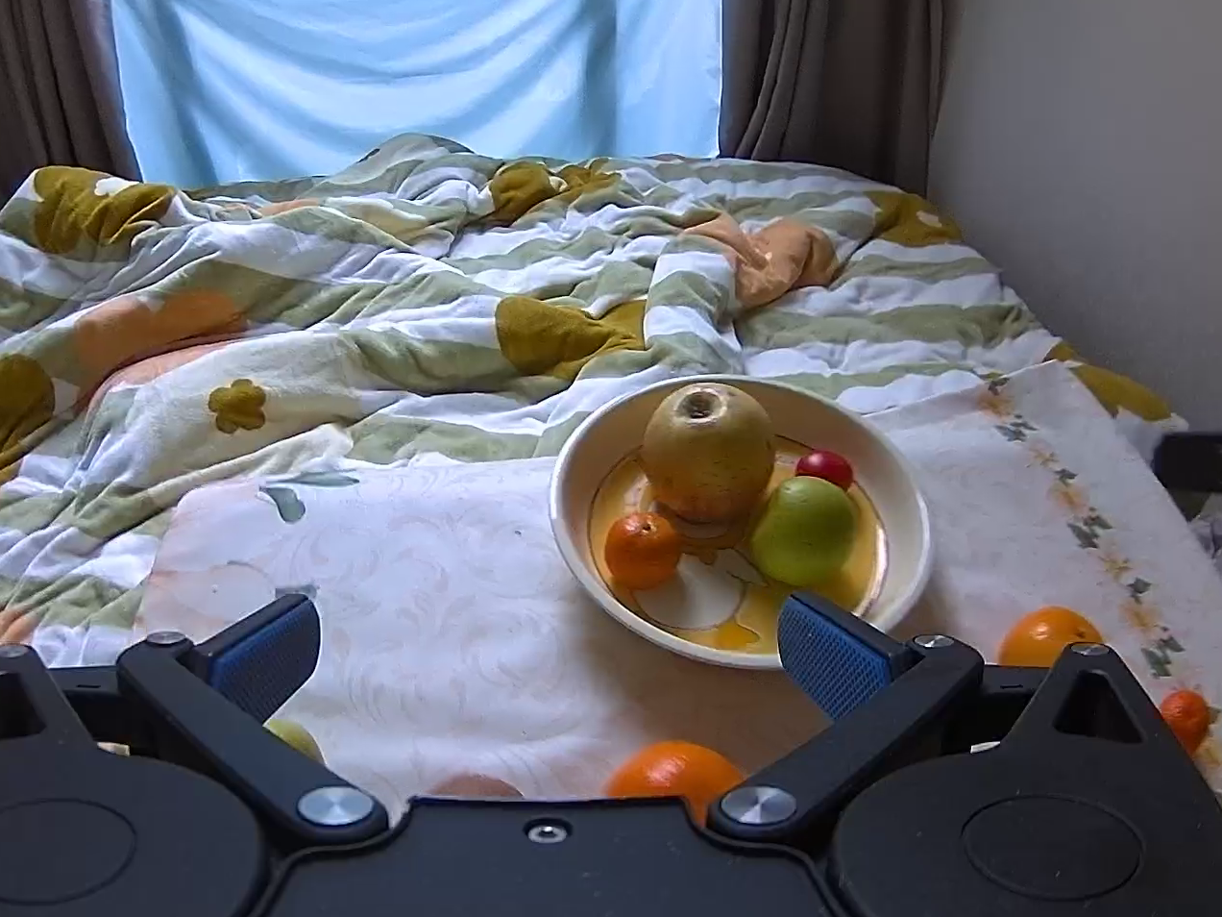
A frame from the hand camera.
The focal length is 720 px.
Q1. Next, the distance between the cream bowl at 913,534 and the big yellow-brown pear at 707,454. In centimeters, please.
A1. 12 cm

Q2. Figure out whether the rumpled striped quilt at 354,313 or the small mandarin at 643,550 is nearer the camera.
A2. The small mandarin

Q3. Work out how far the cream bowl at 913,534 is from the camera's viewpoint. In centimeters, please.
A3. 33 cm

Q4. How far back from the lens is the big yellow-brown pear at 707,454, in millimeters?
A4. 341 mm

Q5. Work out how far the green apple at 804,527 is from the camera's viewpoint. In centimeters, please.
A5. 31 cm

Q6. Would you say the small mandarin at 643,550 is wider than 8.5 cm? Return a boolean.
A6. False

